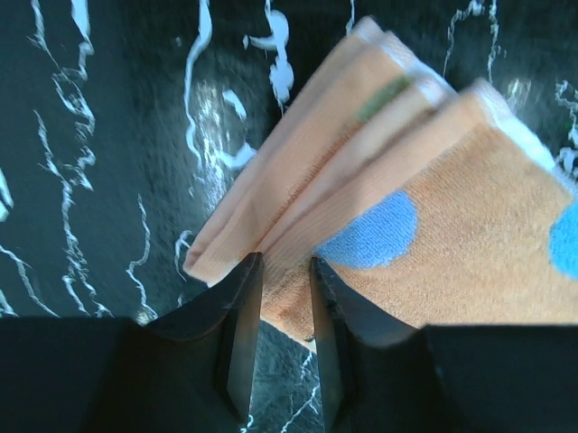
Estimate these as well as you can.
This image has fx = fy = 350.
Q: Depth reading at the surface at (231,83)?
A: 13 cm
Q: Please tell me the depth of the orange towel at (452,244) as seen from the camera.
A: 14 cm
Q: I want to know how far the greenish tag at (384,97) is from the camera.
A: 12 cm
